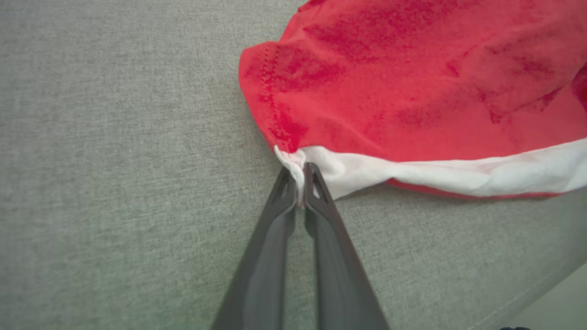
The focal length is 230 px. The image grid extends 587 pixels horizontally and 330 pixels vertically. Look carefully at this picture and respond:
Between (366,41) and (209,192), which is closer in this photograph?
(209,192)

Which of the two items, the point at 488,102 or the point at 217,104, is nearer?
the point at 217,104

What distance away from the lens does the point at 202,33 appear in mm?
134

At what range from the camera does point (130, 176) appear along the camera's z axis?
0.298 feet

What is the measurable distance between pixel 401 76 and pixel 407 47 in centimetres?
2.1

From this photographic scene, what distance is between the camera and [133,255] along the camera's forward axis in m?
0.08

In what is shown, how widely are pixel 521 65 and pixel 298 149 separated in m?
0.17

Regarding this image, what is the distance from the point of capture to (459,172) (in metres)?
0.12

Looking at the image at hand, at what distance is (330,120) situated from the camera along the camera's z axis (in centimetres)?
11.4

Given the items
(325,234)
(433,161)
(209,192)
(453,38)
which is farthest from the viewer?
(453,38)

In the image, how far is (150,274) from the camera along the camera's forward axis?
8.0cm

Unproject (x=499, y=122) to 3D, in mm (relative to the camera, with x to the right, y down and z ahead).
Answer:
(137, -23, 143)

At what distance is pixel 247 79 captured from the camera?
0.373 ft

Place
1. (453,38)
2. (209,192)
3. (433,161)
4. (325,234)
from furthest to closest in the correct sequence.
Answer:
(453,38)
(433,161)
(209,192)
(325,234)

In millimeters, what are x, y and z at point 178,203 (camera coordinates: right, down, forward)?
(-46, 19, 91)

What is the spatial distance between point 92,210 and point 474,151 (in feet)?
0.65

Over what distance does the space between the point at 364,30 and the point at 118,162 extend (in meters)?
0.15

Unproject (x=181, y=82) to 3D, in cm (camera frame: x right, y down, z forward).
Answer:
(-5.7, -3.9, 11.5)

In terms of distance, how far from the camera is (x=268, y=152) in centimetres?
10.8

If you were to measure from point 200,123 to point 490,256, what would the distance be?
0.540 feet

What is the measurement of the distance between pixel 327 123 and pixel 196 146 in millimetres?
64

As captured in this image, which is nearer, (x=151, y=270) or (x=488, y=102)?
(x=151, y=270)

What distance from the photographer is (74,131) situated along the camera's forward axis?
0.09m
